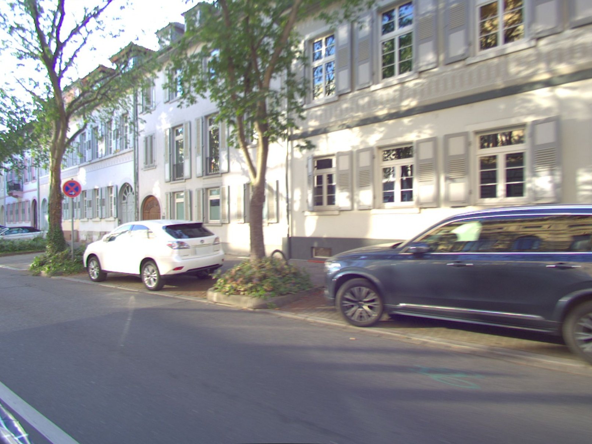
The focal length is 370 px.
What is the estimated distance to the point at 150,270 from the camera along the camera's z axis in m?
8.77

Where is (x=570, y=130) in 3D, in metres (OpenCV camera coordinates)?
(5.67, -1.84, 7.83)

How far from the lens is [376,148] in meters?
10.7

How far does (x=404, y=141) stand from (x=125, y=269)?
320 inches

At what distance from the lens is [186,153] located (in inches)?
671

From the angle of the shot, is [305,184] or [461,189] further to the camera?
[305,184]

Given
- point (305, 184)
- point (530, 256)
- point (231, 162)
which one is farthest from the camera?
point (231, 162)

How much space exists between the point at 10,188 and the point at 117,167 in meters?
24.0

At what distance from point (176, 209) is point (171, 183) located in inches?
50.5

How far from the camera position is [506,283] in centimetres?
461

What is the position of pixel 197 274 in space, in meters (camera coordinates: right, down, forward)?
(-2.39, 1.23, 8.82)

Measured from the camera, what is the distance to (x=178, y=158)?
60.4 ft

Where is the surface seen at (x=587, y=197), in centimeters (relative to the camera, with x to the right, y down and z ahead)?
(587, -49, 766)

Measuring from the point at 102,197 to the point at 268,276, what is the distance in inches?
798

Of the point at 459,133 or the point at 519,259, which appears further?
the point at 459,133

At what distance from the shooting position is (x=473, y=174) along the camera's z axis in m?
9.02

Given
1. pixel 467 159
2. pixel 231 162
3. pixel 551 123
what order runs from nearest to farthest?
pixel 551 123
pixel 467 159
pixel 231 162

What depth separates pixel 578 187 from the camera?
25.4ft

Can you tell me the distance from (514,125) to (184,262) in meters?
8.18

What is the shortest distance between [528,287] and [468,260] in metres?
0.69

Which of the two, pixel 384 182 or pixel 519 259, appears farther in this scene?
pixel 384 182

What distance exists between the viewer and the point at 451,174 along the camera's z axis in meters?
9.28

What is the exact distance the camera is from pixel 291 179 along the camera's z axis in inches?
504
